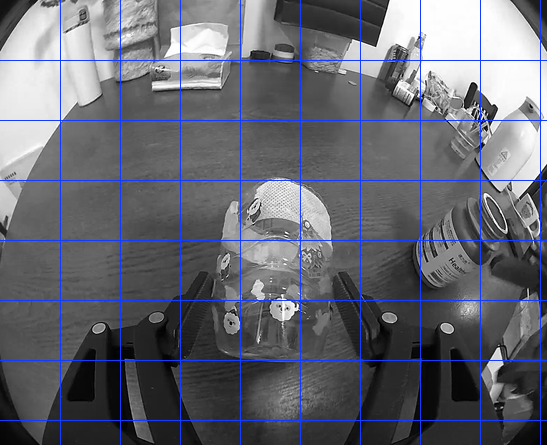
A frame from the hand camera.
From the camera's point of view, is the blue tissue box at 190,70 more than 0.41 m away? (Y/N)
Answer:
N
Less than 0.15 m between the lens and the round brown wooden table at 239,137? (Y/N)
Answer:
N
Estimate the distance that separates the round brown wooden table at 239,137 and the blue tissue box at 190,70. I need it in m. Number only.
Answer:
0.169
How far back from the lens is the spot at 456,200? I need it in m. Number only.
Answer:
0.270
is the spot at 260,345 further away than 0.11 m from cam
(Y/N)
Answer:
N
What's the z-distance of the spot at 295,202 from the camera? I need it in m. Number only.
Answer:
0.120
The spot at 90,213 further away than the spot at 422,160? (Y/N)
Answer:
N
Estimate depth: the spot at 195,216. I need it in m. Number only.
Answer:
0.183
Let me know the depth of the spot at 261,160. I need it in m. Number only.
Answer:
0.233
